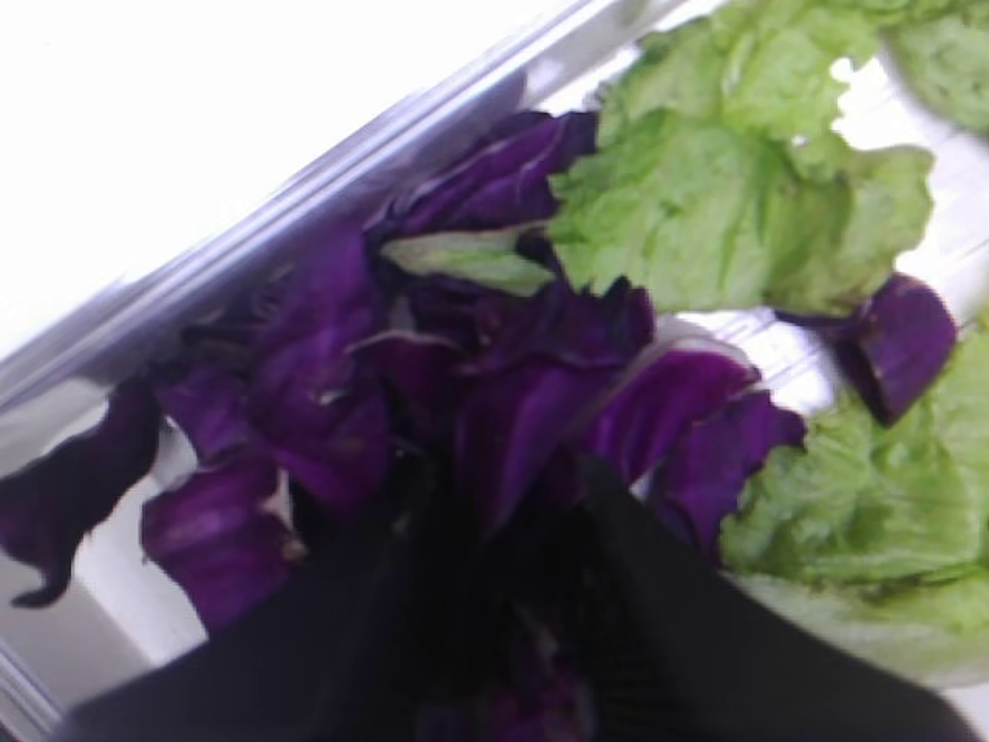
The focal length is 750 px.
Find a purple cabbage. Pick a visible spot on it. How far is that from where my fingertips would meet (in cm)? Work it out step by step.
Where the fingertips would meet: at (502, 510), depth: about 12.1 cm
Purple cabbage: at (70, 490), depth: about 11.5 cm
Ahead = object depth - fingertip depth = 11.5 - 12.1 = -0.6 cm
Right of the fingertips: about -6.5 cm
Down from the fingertips: about -0.5 cm
Distance = sqrt(ahead^2 + right^2 + down^2) = sqrt((-0.6)^2 + (-6.5)^2 + (-0.5)^2) = 6.5 cm
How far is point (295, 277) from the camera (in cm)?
10.8
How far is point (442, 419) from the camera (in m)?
0.110
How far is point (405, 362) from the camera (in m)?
0.110
